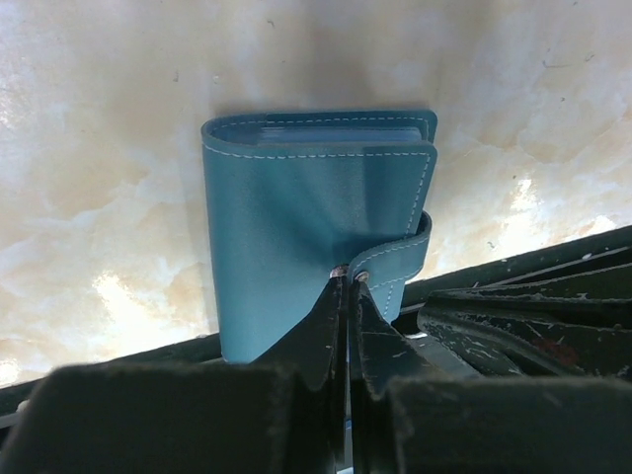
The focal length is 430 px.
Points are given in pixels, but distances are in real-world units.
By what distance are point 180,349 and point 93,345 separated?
1.34 inches

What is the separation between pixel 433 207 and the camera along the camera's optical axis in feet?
0.569

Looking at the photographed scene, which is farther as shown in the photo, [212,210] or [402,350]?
[212,210]

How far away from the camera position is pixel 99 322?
172 mm

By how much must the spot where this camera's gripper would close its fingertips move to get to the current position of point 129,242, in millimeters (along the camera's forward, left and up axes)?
(4, 75, 17)

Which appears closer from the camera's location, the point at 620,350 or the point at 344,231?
the point at 620,350

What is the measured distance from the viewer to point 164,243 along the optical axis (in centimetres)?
15.6

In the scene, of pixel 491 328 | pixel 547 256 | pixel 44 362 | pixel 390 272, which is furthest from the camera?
pixel 547 256

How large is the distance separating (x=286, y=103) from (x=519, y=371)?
10.4 centimetres

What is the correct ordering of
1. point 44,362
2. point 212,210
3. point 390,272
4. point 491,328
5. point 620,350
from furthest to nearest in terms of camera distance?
1. point 44,362
2. point 390,272
3. point 212,210
4. point 491,328
5. point 620,350

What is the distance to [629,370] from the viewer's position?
0.250 feet

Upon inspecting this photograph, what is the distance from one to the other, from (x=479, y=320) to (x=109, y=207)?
0.121 meters

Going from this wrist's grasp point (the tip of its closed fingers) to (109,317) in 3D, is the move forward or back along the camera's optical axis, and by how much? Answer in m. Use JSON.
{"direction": "forward", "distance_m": 0.022}

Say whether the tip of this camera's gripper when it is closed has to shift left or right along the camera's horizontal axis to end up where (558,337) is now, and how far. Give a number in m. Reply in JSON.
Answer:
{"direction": "right", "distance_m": 0.046}

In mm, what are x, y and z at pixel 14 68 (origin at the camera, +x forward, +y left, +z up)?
(114, 77, 43)

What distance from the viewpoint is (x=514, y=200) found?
18.1 cm

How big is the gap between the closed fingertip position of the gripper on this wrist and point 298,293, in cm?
1.8

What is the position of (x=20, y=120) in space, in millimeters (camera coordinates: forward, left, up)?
(122, 81, 32)

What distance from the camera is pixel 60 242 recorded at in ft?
0.482

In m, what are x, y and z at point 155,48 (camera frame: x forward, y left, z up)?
(0.118, 0.043, 0.051)

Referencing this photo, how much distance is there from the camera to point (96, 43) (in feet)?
0.375

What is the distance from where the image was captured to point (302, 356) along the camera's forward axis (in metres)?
0.081

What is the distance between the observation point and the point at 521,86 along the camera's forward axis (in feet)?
0.485

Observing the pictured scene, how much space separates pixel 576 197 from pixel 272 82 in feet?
0.488

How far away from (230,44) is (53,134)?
56 millimetres

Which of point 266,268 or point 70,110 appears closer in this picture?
point 70,110

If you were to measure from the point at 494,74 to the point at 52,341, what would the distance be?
192 mm
